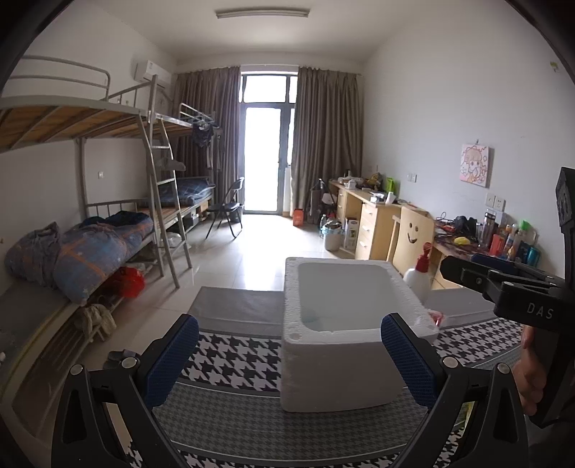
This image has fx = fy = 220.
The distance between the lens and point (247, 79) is two hundred ninety-seven centimetres.
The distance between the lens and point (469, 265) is twelve centimetres.
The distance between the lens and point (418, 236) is one hundred ten centimetres.
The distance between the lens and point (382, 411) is twenty-four centimetres.
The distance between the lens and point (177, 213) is one hundred eighty-three centimetres.
